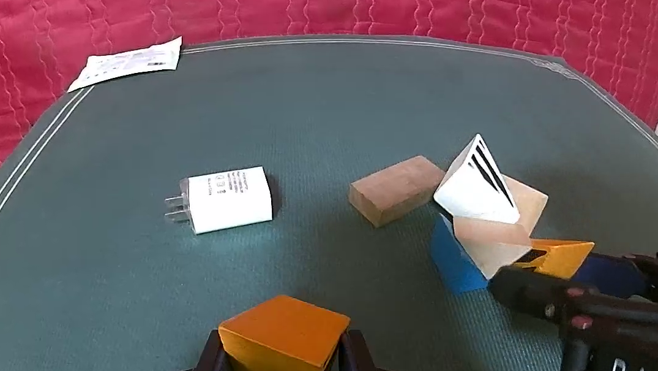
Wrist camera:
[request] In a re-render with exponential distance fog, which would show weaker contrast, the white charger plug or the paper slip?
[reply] the paper slip
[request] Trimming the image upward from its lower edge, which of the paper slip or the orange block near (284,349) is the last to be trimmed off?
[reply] the paper slip
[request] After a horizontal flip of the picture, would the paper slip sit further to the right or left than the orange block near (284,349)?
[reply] right
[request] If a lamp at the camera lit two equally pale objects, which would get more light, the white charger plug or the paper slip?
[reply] the white charger plug
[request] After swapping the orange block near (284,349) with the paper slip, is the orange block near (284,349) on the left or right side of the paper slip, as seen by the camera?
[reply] left
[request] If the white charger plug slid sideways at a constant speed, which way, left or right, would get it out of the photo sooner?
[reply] left
